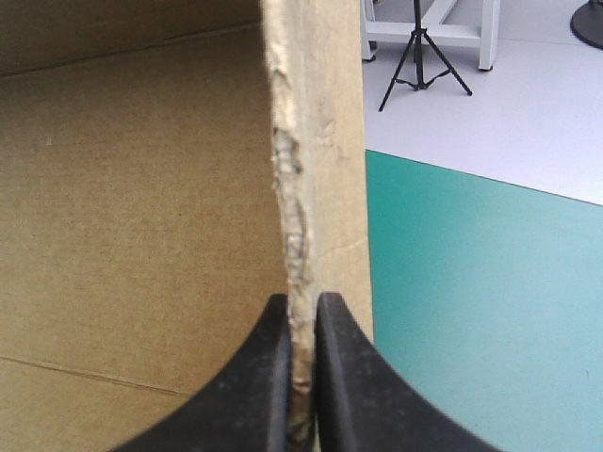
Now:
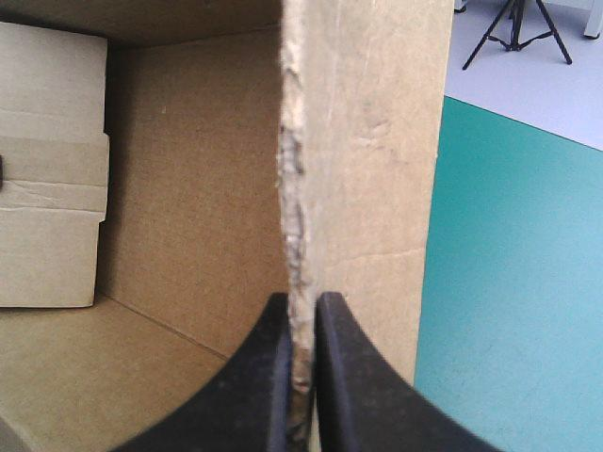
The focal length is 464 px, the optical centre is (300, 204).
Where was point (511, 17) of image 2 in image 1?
[414, 61]
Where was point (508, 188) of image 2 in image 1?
[376, 211]
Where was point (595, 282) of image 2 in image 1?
[446, 277]
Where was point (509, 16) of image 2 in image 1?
[413, 60]
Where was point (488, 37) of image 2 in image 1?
[396, 80]
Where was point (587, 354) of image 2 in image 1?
[441, 337]
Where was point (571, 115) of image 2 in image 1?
[476, 140]
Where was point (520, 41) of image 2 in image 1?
[425, 81]
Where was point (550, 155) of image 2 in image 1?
[409, 179]
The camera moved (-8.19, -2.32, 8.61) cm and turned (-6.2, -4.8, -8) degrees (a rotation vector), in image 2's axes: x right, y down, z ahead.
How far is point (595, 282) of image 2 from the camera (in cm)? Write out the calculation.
Match in image 1: (446, 277)
Lens distortion: small
Without the rotation = (446, 277) rotated by (6.2, 4.8, 8) degrees = (479, 250)
Disparity in x = 479 - 595 = -116 px
Pixels from centre = 479 - 300 = 179 px
Depth = (focal length * move right - pixels from centre * move ahead) / disparity = (464 * (-8.19) - 179 * 8.61) / (-116) = (-3800.16 - 1541.19) / (-116) = -5341.35 / (-116) = 46.0 cm
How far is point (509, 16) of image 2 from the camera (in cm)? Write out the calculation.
Match in image 1: (413, 60)
Lens distortion: small
Without the rotation = (413, 60) rotated by (6.2, 4.8, 8) degrees = (485, 20)
Disparity in x = 485 - 509 = -24 px
Pixels from centre = 485 - 300 = 185 px
Depth = (focal length * move right - pixels from centre * move ahead) / disparity = (464 * (-8.19) - 185 * 8.61) / (-24) = (-3800.16 - 1592.85) / (-24) = -5393.01 / (-24) = 224.7 cm
